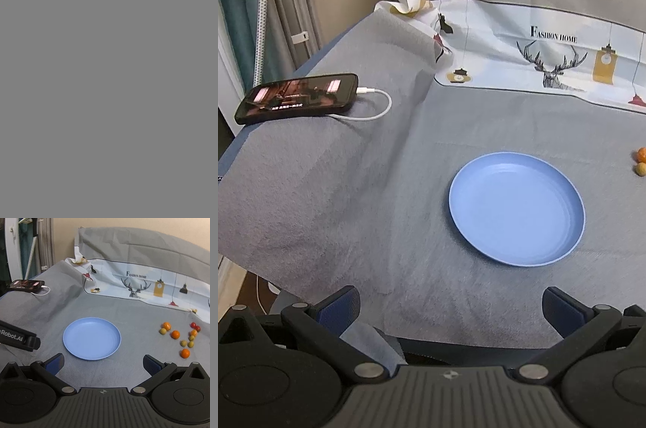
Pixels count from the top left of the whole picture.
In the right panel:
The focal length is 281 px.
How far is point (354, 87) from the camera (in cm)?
29.8
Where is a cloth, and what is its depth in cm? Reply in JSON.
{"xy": [318, 195], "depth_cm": 25.5}
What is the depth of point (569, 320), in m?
0.106
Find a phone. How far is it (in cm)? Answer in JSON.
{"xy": [299, 97], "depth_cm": 27.9}
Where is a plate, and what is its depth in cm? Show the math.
Pixel: (517, 210)
Endpoints: (455, 176), (578, 242)
Size in the image = √((578 - 455)² + (242 - 176)²) = 140 px
True size ≈ 19.7 cm
Distance from the camera = focal length · true size / size in the image = 281 · 19.7 / 140 = 39.5 cm
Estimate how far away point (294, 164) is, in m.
0.246
